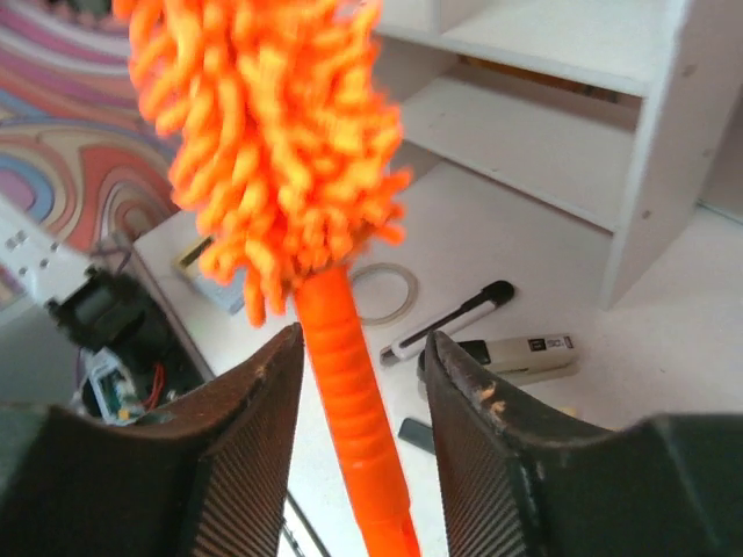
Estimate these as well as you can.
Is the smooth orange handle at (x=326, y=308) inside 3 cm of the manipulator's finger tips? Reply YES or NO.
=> YES
